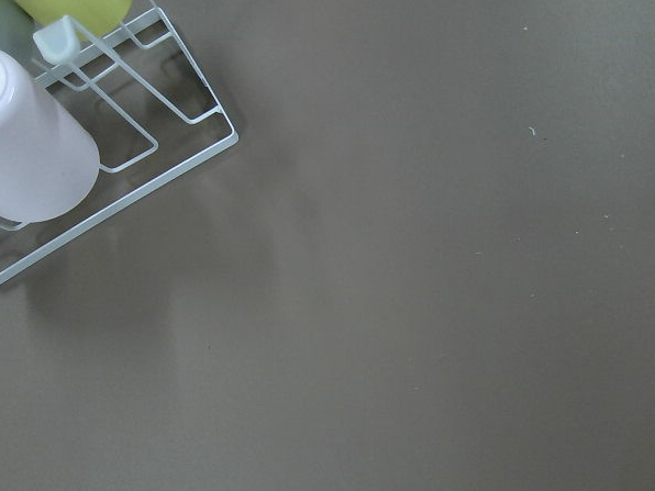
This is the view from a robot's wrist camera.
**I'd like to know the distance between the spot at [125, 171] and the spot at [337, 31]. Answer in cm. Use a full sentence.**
In the real scene, the spot at [125, 171] and the spot at [337, 31] are separated by 20.5cm, point to point.

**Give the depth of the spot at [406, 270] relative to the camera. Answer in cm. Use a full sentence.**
The camera sees the spot at [406, 270] at a depth of 38.2cm.

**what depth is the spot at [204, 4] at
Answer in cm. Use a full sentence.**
Relative to the camera, the spot at [204, 4] sits at a depth of 43.2cm.

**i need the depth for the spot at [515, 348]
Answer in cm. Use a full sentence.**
By my estimate, the spot at [515, 348] is 36.7cm from the camera.

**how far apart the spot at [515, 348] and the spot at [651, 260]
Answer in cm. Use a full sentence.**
As the crow flies, the spot at [515, 348] to the spot at [651, 260] is 12.0cm.

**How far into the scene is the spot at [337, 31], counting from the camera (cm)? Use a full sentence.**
The range from the camera to the spot at [337, 31] is 42.0cm.

